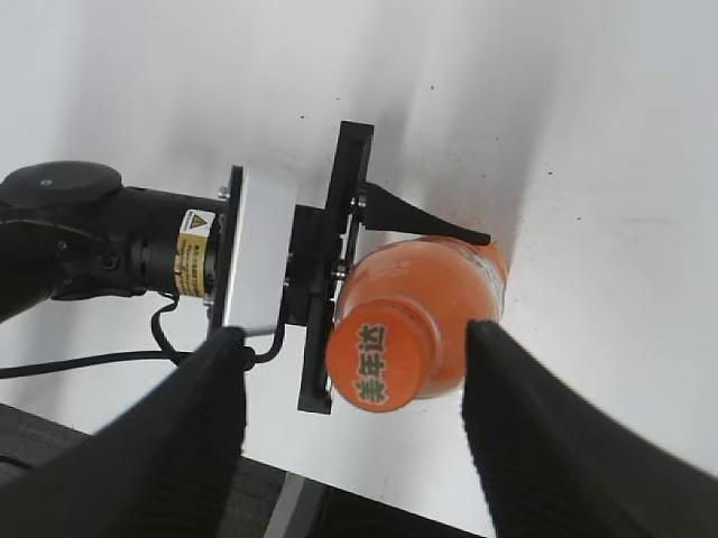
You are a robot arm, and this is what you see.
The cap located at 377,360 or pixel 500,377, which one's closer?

pixel 500,377

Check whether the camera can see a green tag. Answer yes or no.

no

